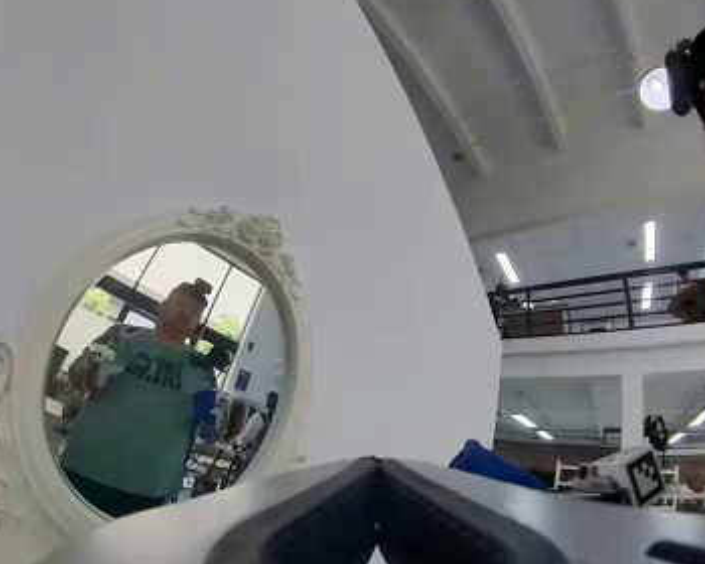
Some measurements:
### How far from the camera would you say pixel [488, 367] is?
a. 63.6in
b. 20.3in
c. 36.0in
a

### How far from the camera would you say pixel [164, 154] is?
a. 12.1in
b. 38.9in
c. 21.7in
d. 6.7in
c

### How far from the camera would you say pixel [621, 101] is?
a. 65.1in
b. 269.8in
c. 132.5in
c

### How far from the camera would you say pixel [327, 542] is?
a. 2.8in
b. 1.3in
a

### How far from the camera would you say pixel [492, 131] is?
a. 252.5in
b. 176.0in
b

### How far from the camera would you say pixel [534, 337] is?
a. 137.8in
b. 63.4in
a

